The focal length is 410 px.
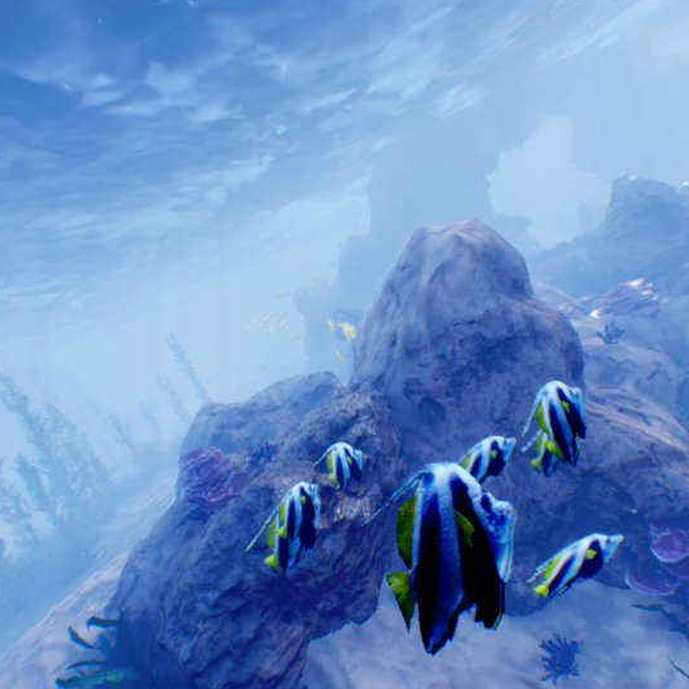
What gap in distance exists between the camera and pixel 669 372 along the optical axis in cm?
854

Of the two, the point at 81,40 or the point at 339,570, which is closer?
the point at 339,570

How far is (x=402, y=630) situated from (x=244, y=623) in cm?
253

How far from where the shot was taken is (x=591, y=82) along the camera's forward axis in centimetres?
2921

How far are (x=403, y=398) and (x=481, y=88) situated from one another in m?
26.4

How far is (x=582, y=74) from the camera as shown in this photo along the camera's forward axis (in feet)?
91.2

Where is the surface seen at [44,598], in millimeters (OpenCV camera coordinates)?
(-10172, 8643, 13869)

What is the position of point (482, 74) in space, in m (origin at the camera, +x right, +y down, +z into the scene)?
(7.87, -15.31, 23.47)

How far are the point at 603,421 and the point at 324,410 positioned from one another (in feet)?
13.5

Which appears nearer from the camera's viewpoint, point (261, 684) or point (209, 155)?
point (261, 684)

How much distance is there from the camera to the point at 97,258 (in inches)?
960

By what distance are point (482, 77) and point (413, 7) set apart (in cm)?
1211

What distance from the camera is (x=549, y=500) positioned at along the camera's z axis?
19.6ft

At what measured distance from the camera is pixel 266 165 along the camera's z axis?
22039mm

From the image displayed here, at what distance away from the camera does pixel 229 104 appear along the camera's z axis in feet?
48.2

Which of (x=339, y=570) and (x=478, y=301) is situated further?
(x=478, y=301)

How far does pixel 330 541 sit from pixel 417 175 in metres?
28.8

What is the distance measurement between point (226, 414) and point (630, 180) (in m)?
15.0

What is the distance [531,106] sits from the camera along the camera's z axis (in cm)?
3075

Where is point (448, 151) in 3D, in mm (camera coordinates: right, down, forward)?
(7332, -13576, 29033)

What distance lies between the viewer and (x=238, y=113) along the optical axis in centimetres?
1555

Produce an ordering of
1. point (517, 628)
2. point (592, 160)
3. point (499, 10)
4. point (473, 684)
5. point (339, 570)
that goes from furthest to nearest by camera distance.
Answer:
point (592, 160) → point (499, 10) → point (517, 628) → point (473, 684) → point (339, 570)

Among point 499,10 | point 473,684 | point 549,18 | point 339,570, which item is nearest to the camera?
point 339,570
